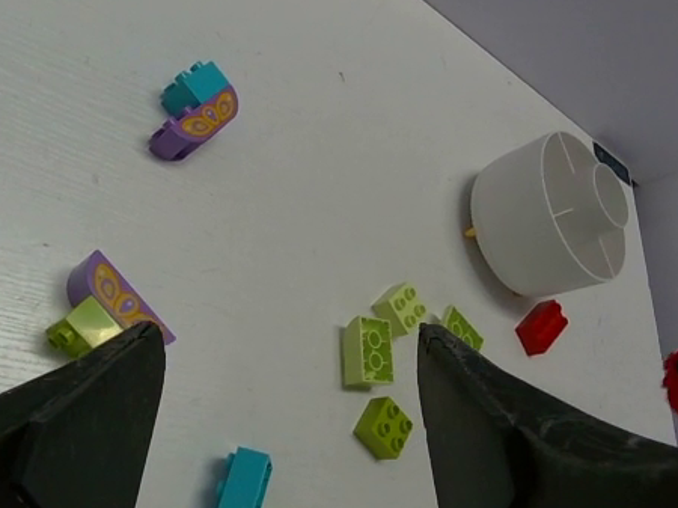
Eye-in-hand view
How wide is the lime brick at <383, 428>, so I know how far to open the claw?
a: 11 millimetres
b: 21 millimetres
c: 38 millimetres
c
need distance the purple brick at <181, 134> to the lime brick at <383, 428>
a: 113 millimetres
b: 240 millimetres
b
